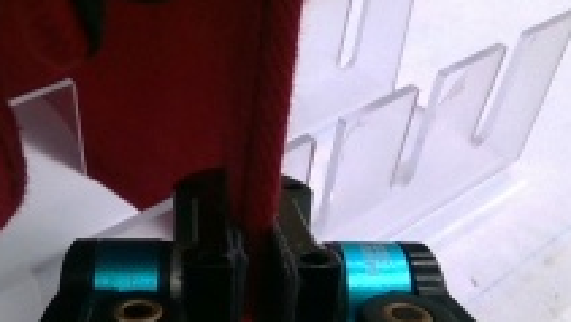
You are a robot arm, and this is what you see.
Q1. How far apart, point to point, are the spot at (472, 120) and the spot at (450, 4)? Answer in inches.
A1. 7.0 in

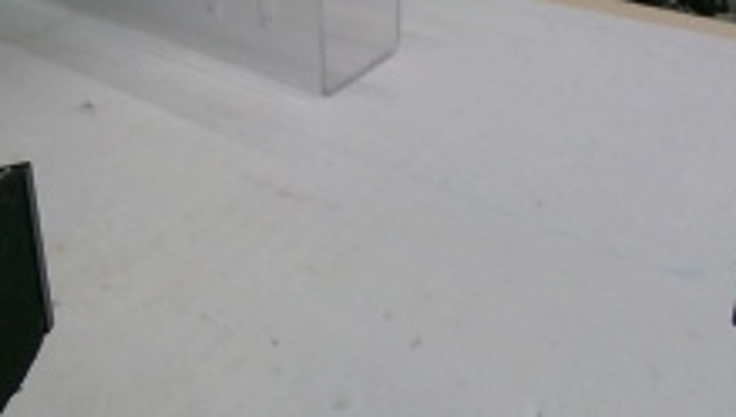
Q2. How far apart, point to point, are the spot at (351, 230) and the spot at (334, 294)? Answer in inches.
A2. 1.4 in

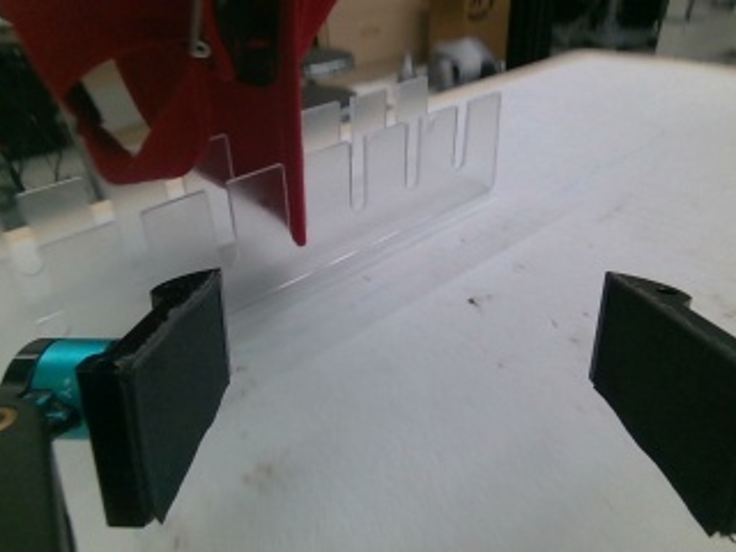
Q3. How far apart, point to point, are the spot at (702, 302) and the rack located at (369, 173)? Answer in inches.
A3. 6.9 in

